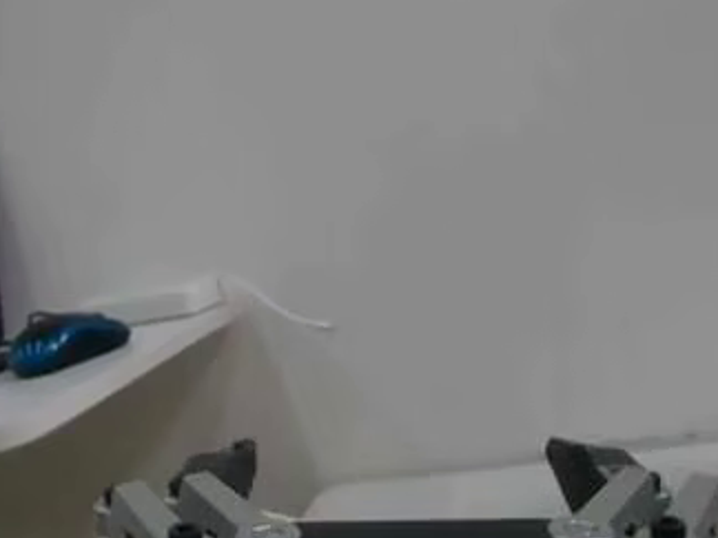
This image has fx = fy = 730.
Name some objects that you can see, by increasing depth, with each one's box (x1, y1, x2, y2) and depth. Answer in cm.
1. blue computer mouse: [9, 312, 131, 379], 51.9 cm
2. white power strip: [84, 277, 224, 325], 64.8 cm

